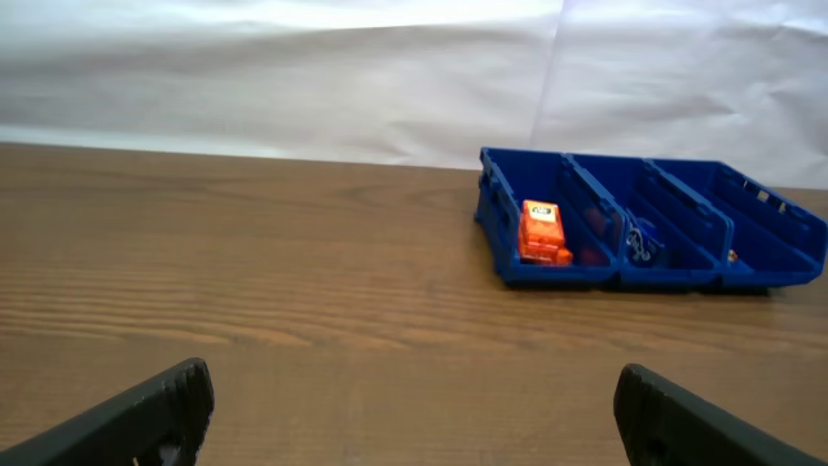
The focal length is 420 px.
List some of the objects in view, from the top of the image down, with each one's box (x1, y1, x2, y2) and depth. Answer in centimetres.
blue plastic storage bin: [475, 148, 624, 285]; 39.9 cm
blue plastic storage bin: [568, 154, 732, 287]; 40.1 cm
blue plastic storage bin: [652, 159, 828, 287]; 41.7 cm
small orange object: [519, 201, 573, 265]; 40.5 cm

